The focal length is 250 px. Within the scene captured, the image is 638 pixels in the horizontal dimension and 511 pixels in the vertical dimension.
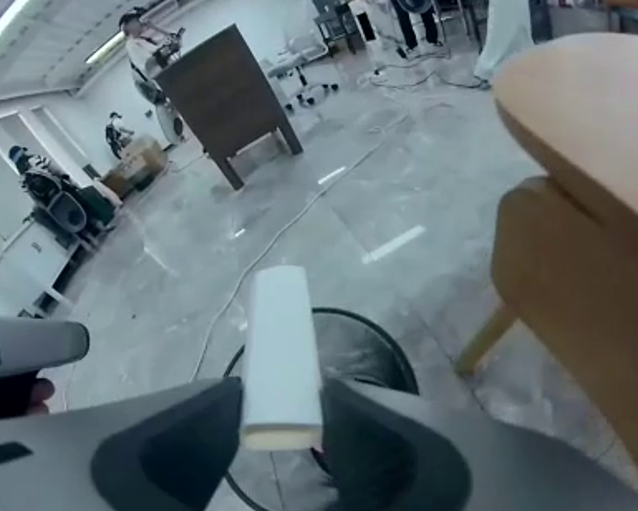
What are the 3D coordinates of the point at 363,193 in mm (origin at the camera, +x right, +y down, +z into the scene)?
(159, -217, 868)

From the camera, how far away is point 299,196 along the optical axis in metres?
1.02

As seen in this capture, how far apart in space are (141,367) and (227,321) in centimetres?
39.0

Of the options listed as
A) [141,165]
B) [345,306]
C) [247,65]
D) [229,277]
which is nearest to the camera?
[345,306]

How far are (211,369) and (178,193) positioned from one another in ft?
5.82

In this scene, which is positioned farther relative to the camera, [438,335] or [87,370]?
[87,370]

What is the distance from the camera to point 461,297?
19.85 inches

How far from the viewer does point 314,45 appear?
5.925ft

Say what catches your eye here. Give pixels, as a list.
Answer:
- white tube (280, 340)

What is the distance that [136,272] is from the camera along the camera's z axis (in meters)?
1.20

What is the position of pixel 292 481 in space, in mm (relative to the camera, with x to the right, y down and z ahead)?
(-35, 421, 369)

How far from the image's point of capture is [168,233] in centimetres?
137.4

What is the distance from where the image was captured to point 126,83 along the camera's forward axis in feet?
11.15

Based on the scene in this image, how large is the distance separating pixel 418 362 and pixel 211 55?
136.3cm

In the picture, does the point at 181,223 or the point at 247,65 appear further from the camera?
the point at 181,223

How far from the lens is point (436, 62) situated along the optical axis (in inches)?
65.39

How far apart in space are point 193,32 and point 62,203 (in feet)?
13.21

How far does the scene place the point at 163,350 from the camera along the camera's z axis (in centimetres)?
71.3
